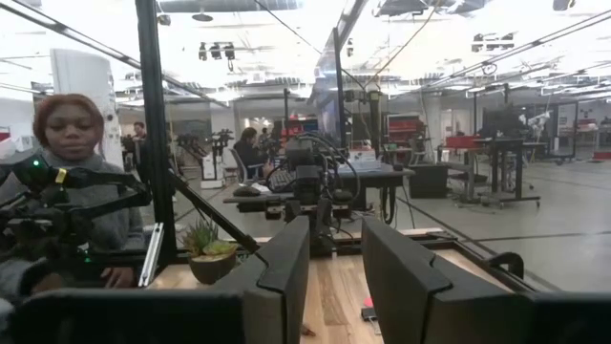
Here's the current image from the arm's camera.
What's the distance from my viewpoint to the spot at [514, 151] in m? -> 4.49 m
What's the depth of the spot at [113, 75] in this frame in m? -> 4.15 m
Could you estimate how far the spot at [199, 150] is from the camera in m? -> 4.74 m
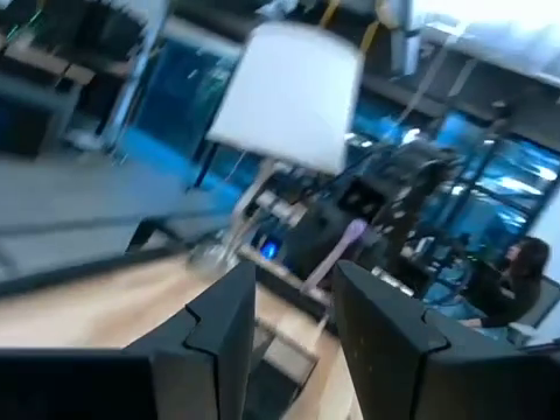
What's the distance from my viewpoint to the spot at [229, 291] in m? -> 0.08 m
What's the depth of the spot at [104, 43] in this frame in m? -> 3.72 m
Could you estimate how far the spot at [526, 117] is from the camera in m? -> 3.76 m
